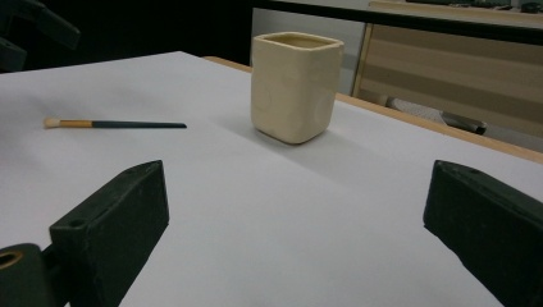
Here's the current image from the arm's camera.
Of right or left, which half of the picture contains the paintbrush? Left.
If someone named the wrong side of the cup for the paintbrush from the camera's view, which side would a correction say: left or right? Left.
